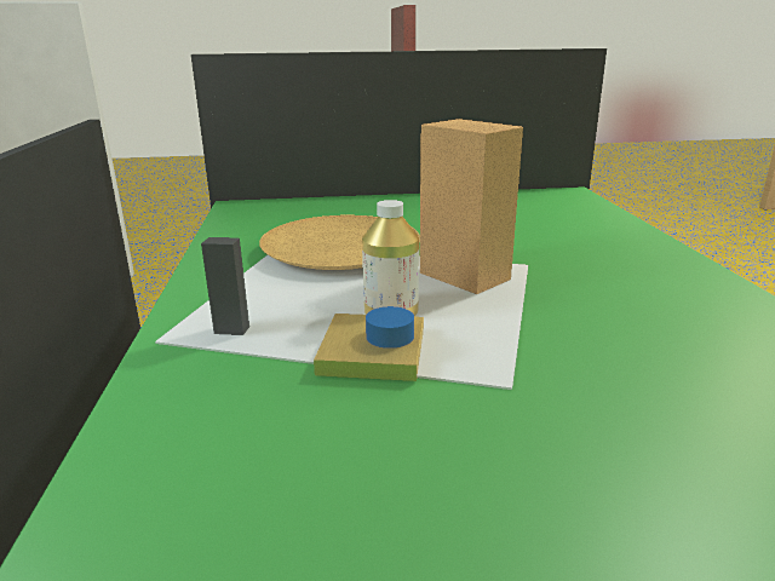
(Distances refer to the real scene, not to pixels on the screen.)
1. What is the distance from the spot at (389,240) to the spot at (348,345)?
0.133 meters
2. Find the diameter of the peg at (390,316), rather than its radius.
0.051 meters
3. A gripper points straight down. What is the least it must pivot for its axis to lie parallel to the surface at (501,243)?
0 degrees
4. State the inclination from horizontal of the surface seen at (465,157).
90 degrees
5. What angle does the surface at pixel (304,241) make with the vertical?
90 degrees
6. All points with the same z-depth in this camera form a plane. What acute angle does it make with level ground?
67 degrees
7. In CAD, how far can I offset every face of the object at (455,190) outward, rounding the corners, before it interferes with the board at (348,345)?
0.126 meters
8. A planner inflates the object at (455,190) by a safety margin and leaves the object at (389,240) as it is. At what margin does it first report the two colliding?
0.079 meters
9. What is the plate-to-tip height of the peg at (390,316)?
0.023 meters
